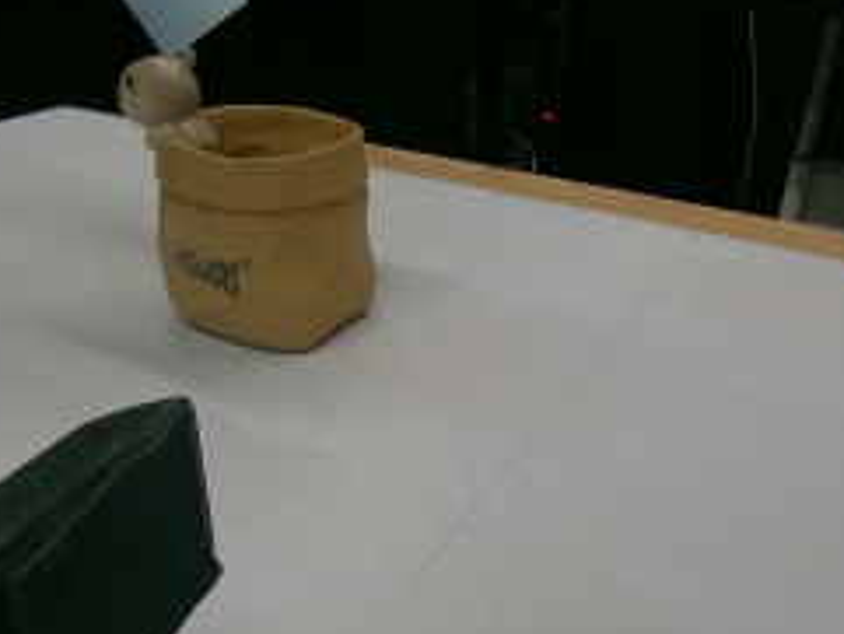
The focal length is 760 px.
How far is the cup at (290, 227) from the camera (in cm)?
28.6
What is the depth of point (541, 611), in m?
0.20
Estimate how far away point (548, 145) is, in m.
1.97
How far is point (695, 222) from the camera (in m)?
0.45
